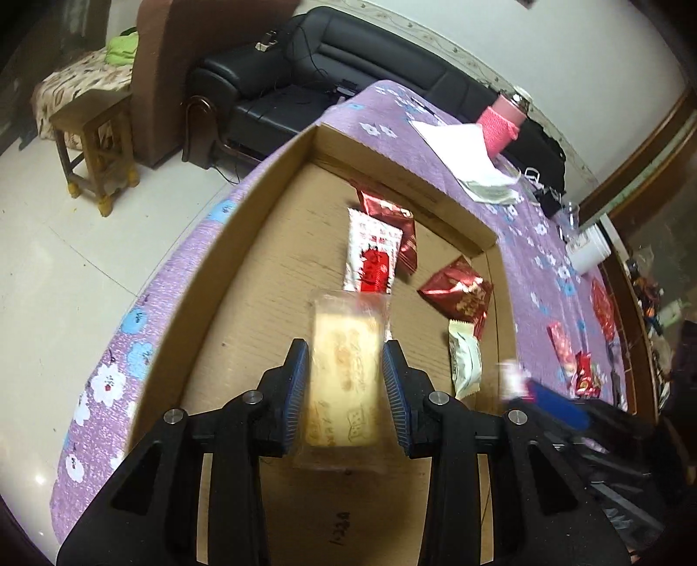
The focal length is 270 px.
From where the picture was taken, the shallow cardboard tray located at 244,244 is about 14 centimeters away.
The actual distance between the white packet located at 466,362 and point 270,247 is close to 15 centimeters.
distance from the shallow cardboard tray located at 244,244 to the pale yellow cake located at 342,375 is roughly 9 centimeters
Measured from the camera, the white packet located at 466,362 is 17 centimeters away.
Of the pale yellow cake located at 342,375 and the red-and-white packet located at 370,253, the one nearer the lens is the pale yellow cake.
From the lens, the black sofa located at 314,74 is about 105 centimeters away.
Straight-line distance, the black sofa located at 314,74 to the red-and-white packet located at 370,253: 139 centimeters.
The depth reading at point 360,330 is 12 centimeters.
